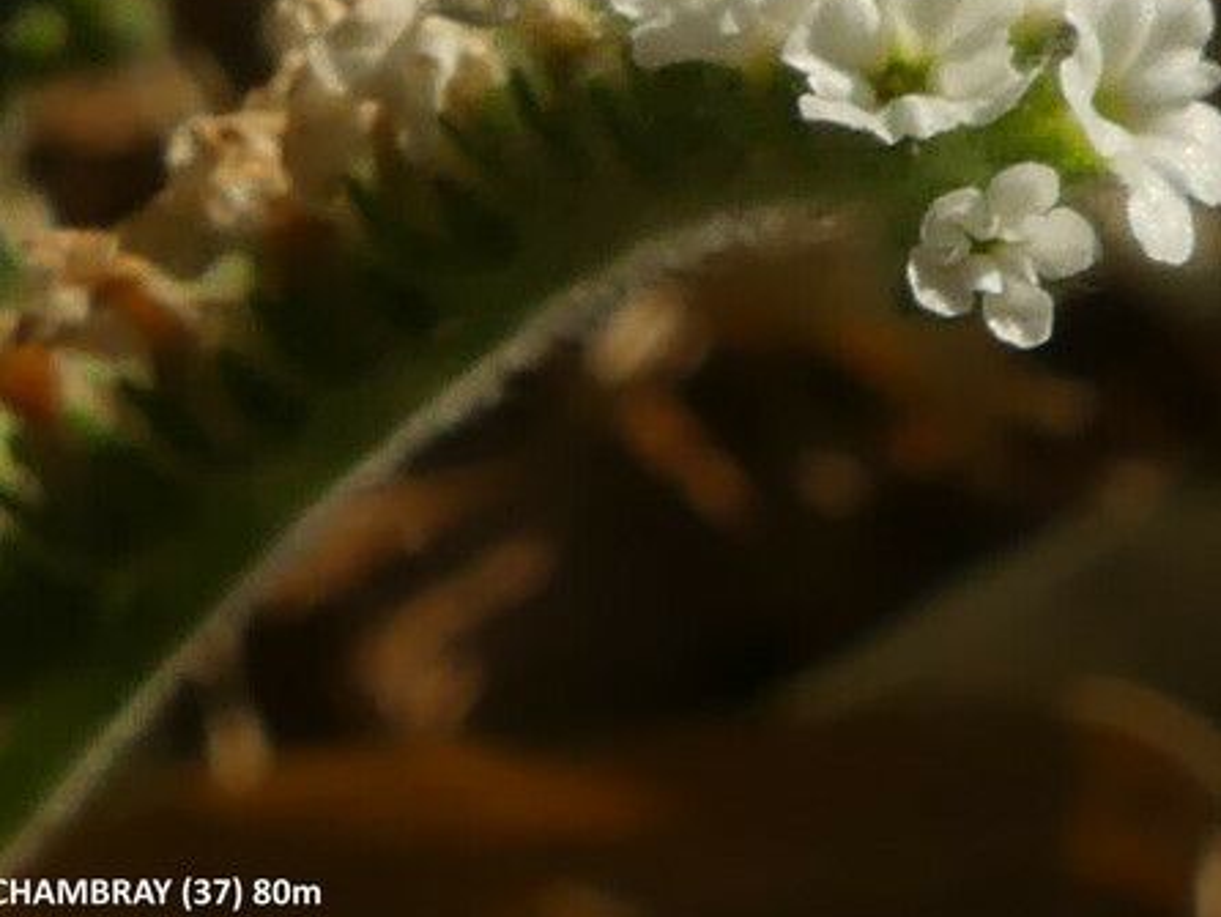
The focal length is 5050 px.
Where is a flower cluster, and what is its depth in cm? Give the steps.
Position in the image: (789, 4)
Endpoints: (50, 266), (1208, 28)
Size in pixels = √((1208 − 50)² + (266 − 28)²) = 1182 px
Physical size ≈ 1.6 cm
Distance = focal length × physical size / size in pixels = 5050 × 1.6 / 1182 = 6.8 cm
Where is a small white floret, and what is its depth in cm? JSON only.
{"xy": [1148, 91], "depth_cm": 6.8}
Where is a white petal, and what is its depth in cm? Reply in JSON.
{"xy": [1197, 151], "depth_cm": 6.8}
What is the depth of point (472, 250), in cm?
7.4
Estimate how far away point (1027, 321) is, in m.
0.066
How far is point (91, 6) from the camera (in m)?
0.088
